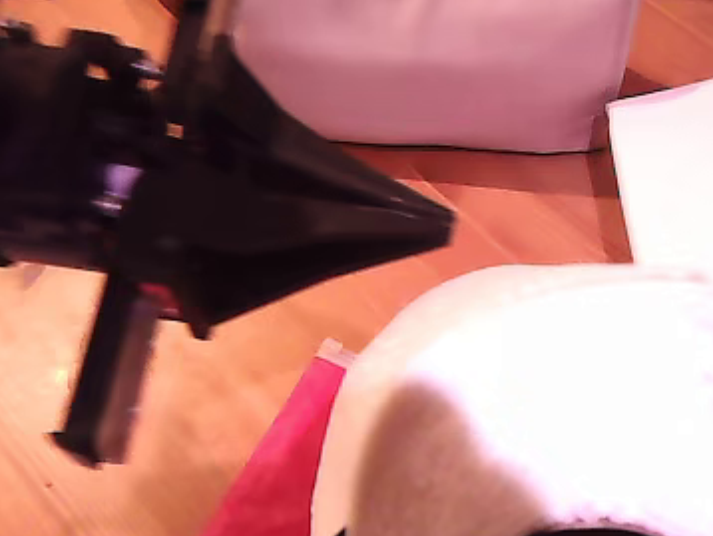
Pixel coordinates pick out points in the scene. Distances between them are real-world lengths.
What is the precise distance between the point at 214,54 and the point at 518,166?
39.9 centimetres

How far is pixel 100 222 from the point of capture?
25.4cm

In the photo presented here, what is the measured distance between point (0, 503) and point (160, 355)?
12.7 cm

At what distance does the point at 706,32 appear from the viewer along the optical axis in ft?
2.242

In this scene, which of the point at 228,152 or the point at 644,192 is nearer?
the point at 228,152

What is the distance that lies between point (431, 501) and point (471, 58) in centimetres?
52.1

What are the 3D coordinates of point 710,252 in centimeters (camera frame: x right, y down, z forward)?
(20.3, -0.9, 50.9)

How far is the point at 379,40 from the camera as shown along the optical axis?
59.5cm

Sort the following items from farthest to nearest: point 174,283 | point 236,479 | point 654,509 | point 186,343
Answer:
point 186,343
point 236,479
point 174,283
point 654,509

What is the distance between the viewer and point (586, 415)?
0.290ft

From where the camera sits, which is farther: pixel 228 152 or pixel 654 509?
pixel 228 152

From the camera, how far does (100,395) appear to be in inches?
9.59

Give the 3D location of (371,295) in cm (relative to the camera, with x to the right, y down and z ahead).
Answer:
(1.0, 1.8, 59.7)

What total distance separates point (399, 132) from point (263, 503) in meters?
0.276

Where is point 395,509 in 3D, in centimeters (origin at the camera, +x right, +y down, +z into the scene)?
(0.4, 2.6, 9.5)

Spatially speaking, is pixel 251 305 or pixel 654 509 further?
pixel 251 305

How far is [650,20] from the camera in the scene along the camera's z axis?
69.5 cm

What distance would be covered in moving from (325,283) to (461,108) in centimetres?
14.9

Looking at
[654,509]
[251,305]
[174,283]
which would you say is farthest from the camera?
[251,305]

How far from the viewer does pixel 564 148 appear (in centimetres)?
63.3

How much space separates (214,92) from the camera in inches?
10.38

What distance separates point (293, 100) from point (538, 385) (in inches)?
22.52

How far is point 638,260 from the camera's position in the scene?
0.529 metres
